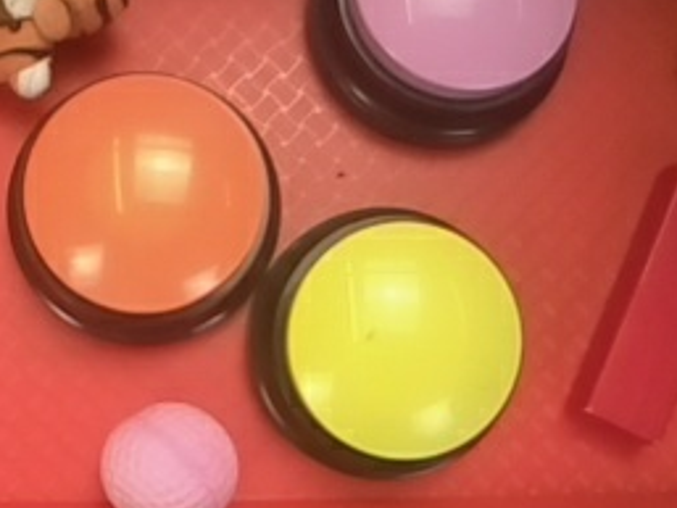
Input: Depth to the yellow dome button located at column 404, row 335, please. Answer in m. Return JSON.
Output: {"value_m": 0.258}
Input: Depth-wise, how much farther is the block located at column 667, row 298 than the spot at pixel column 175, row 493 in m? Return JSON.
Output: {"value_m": 0.061}
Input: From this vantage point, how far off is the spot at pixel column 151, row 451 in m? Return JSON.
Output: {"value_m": 0.250}
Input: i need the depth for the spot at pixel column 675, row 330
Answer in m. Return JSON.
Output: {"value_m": 0.306}
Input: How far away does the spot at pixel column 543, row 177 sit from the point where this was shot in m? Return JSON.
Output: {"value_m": 0.318}
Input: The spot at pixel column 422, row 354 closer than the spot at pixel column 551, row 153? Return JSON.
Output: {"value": true}
